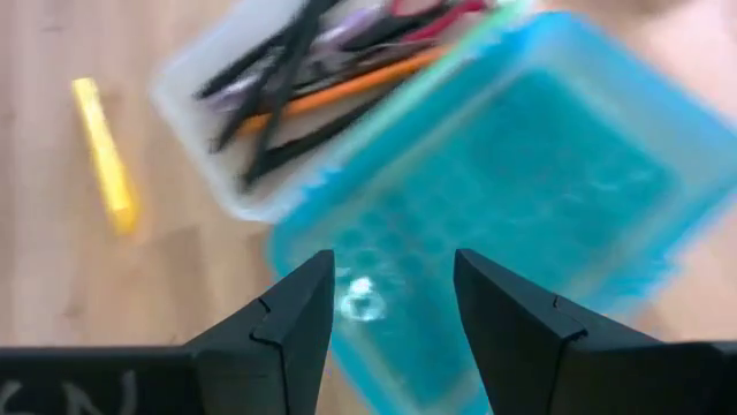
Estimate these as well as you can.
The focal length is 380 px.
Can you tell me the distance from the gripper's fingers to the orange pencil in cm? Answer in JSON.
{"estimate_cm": 15.2}

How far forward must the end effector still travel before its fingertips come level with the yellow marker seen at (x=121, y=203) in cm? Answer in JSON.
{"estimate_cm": 12.8}

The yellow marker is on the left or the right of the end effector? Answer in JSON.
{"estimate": "left"}

